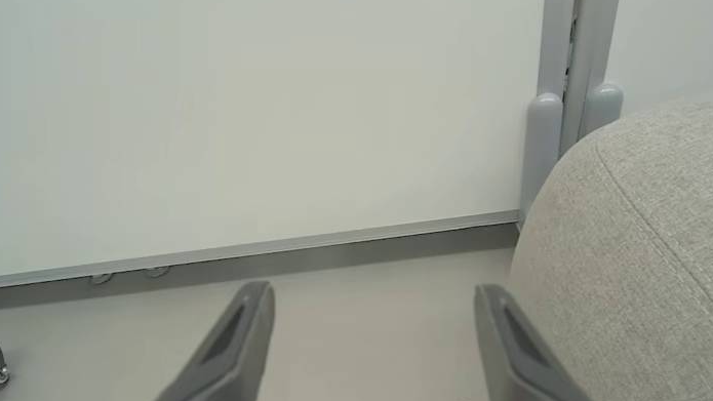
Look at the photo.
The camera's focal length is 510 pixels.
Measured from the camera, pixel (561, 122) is 60.9 cm away.
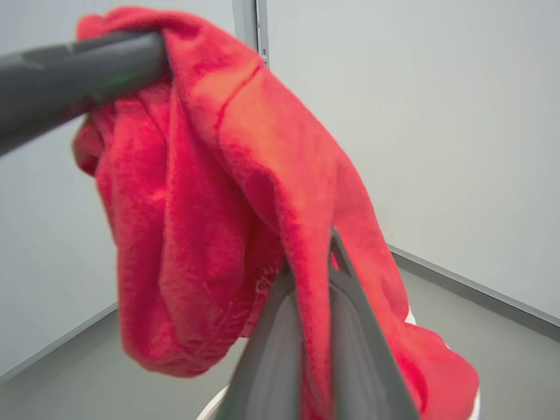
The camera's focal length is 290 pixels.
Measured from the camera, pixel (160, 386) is 55.8 cm away.
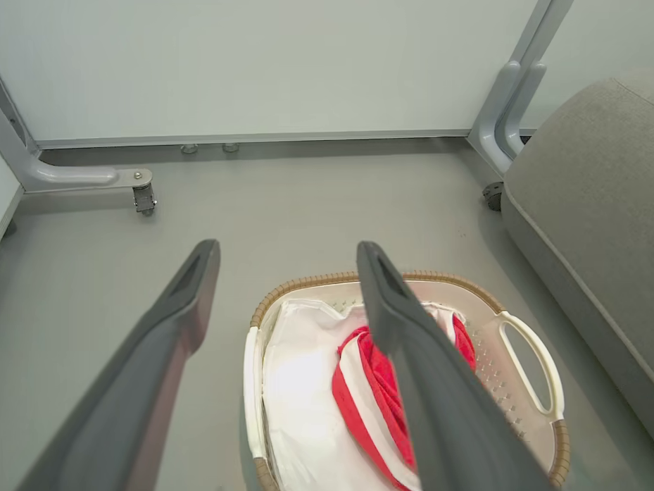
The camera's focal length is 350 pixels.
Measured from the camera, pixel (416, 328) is 7.9 cm away.
